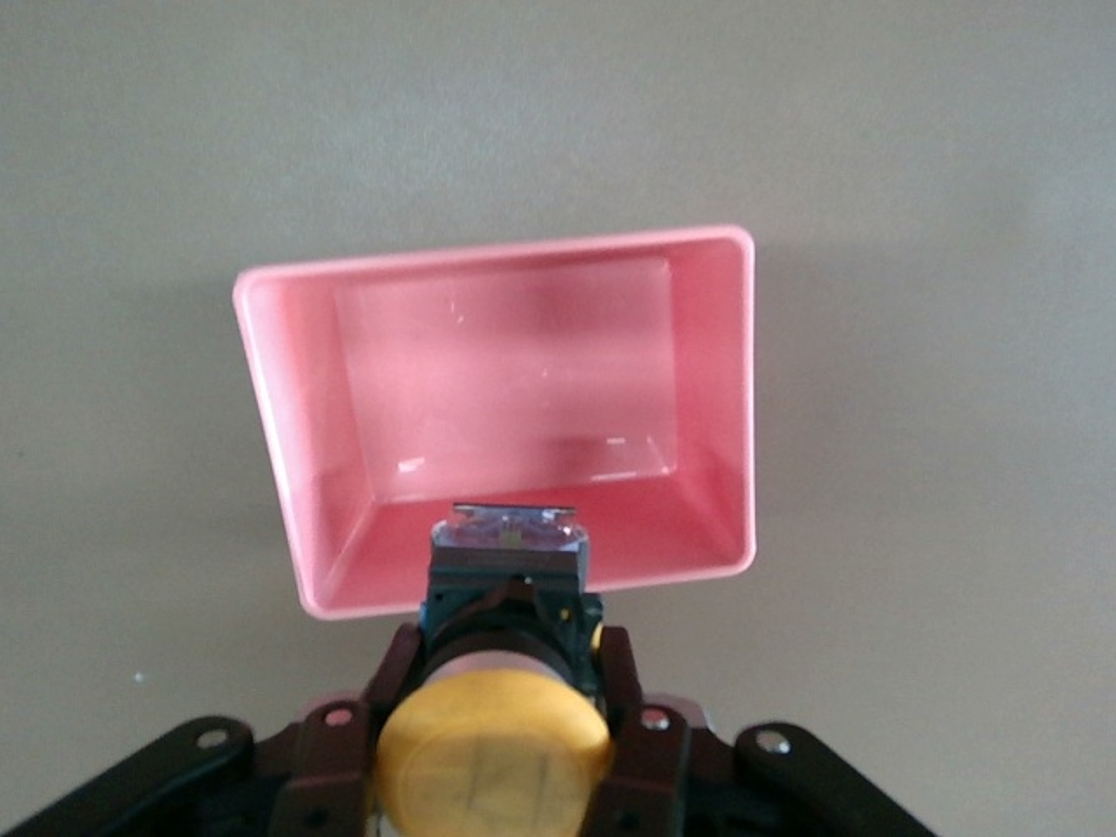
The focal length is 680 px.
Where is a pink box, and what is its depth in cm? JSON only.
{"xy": [551, 374], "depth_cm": 26.9}
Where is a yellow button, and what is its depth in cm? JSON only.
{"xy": [497, 750], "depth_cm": 10.1}
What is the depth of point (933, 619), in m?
0.316
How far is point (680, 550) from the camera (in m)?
0.240
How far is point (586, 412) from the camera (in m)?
0.275
